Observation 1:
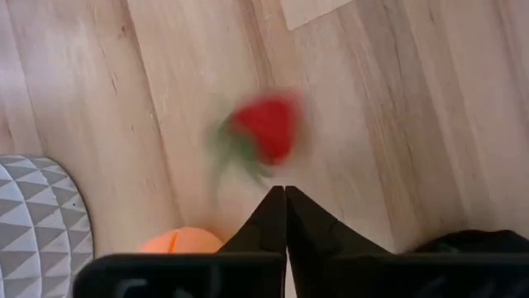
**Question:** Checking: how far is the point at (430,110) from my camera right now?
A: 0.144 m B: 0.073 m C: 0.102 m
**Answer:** C

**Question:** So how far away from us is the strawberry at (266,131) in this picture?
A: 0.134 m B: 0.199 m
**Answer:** A

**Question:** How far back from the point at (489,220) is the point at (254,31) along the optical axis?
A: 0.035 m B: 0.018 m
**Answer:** A

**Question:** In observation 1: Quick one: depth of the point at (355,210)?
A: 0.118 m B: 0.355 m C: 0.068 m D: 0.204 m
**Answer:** A

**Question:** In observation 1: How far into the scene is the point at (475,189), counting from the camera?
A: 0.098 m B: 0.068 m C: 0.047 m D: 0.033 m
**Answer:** A

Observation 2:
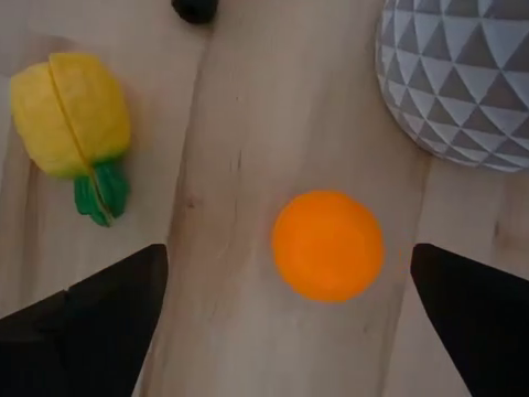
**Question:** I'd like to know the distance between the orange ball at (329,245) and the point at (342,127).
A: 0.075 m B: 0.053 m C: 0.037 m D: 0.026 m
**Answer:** A

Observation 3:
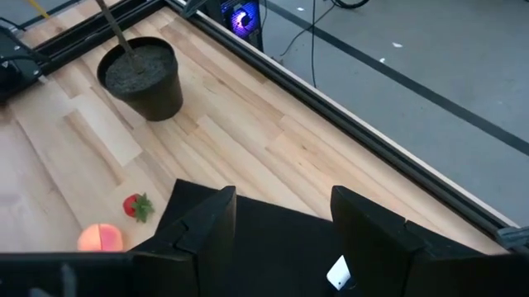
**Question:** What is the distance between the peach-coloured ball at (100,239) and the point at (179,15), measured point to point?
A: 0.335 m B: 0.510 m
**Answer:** B

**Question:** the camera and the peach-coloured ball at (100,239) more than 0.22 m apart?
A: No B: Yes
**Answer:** B

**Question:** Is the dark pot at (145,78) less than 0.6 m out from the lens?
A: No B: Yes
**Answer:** B

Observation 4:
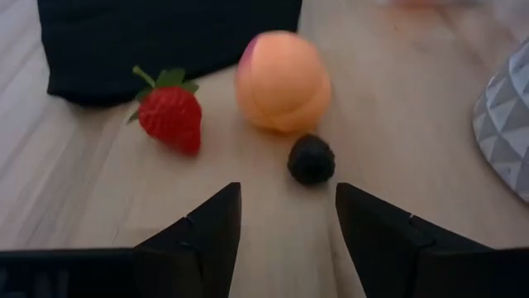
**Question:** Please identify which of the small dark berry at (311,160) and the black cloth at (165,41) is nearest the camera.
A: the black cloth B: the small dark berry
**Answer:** B

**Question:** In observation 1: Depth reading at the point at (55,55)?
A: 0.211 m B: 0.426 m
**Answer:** A

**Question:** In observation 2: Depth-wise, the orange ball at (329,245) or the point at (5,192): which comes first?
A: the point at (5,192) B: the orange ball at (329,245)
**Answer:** B

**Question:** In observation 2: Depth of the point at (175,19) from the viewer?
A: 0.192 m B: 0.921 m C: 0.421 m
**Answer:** A

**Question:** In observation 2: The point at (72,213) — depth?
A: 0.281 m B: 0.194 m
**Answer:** B

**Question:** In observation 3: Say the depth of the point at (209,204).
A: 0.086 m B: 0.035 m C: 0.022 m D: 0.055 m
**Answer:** A

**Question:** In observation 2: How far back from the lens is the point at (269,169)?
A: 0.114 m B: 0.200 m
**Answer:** B

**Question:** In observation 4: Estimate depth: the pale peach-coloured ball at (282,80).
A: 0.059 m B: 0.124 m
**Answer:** B

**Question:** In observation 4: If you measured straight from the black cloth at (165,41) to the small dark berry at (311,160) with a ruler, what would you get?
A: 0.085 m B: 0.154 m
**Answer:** B

